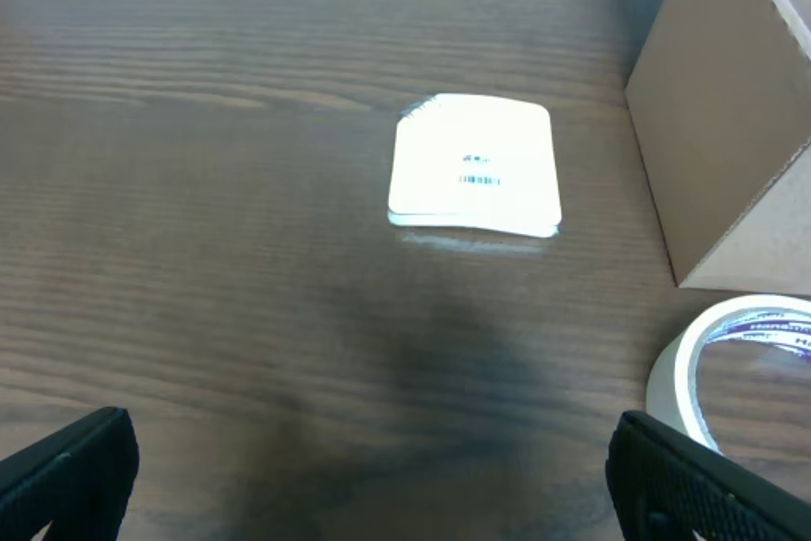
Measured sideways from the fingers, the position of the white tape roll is 15.9 cm right.
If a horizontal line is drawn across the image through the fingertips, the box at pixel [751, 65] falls above it.
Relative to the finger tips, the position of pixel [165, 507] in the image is lower.
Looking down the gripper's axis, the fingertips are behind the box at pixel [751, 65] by 11.8 cm.
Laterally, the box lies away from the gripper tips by 13.5 cm right.
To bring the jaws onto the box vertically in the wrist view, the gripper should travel 5.4 cm up.
